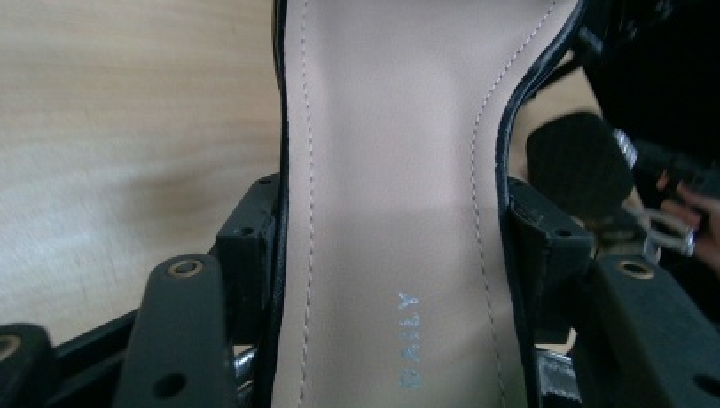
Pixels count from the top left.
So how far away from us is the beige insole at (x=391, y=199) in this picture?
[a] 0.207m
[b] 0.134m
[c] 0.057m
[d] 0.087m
[d] 0.087m
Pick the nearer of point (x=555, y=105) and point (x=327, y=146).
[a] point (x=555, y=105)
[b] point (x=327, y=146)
[b] point (x=327, y=146)
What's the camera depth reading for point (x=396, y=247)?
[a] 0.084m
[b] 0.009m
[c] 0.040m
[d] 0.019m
[a] 0.084m
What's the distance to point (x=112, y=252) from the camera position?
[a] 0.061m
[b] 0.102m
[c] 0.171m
[c] 0.171m
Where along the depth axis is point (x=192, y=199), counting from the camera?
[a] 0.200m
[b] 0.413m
[a] 0.200m
